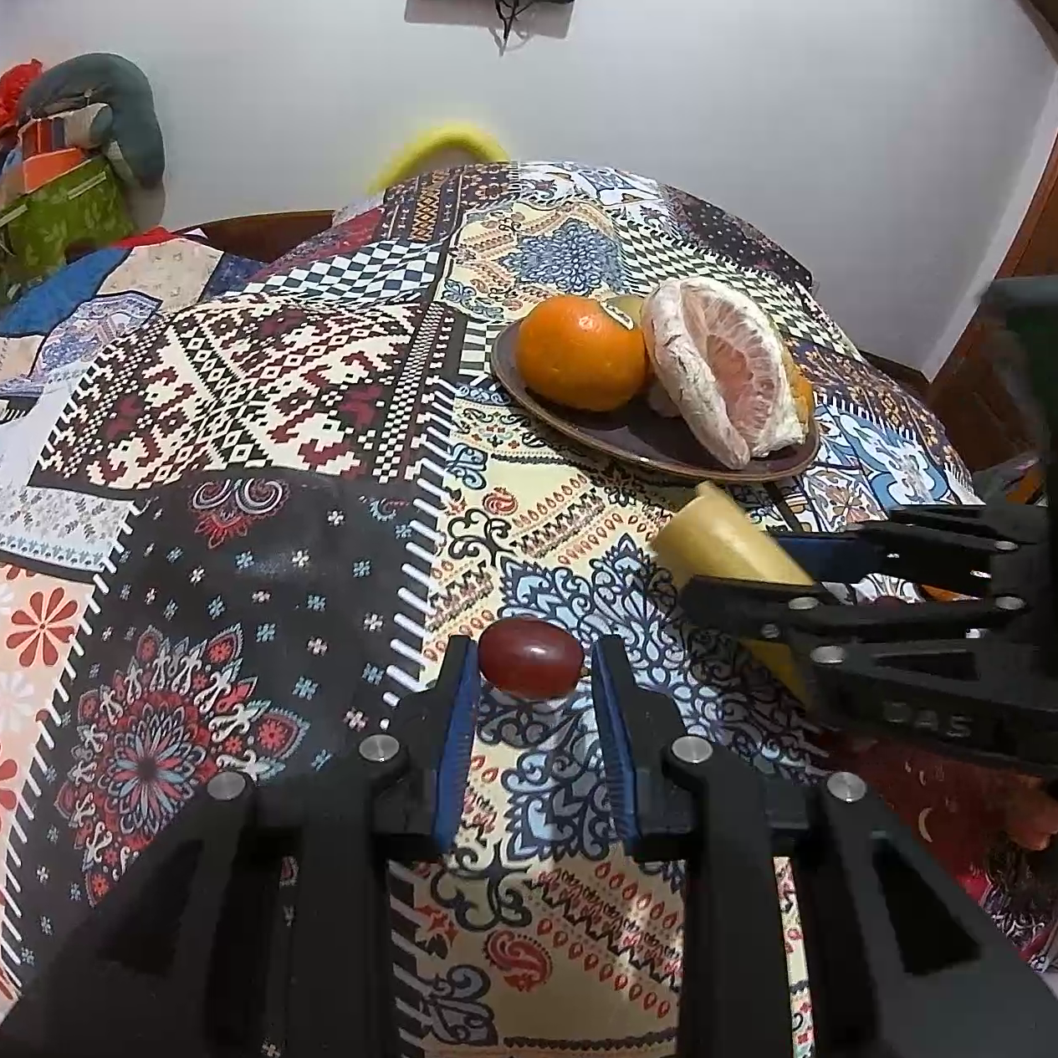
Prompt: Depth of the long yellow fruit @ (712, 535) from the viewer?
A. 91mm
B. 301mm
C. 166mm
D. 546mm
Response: C.

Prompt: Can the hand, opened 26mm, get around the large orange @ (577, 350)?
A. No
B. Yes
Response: A.

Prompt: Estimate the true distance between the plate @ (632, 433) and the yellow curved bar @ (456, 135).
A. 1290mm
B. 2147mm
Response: A.

